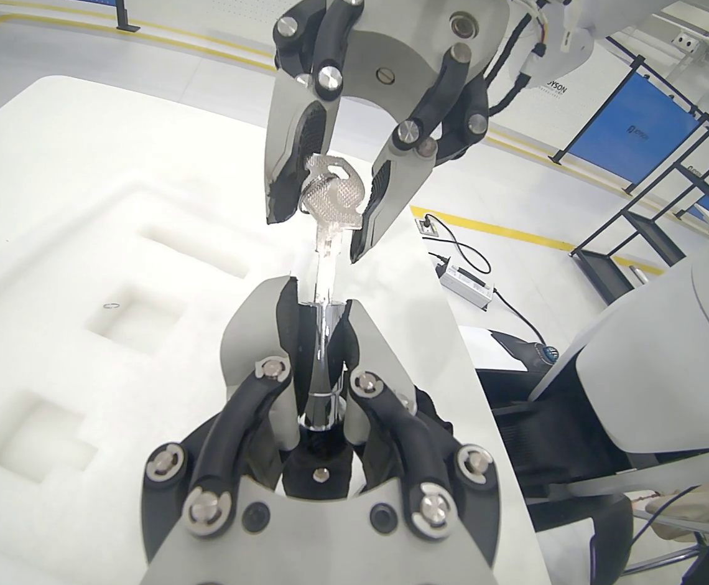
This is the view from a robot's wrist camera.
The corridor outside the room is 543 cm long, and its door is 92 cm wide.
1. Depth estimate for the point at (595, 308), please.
1.91 meters.
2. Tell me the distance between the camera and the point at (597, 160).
3.61 meters.
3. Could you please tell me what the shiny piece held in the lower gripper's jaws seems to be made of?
It seems to be made of polished metal.
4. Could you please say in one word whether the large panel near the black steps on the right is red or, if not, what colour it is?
Blue
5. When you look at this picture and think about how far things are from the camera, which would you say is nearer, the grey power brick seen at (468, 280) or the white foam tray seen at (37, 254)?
The white foam tray.
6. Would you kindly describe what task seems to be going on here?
Two robot grippers seem to be bringing together, or pulling apart, a key-like item and a shiny metal piece.
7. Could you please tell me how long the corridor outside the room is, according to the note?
According to the note, the corridor is 543 cm long.
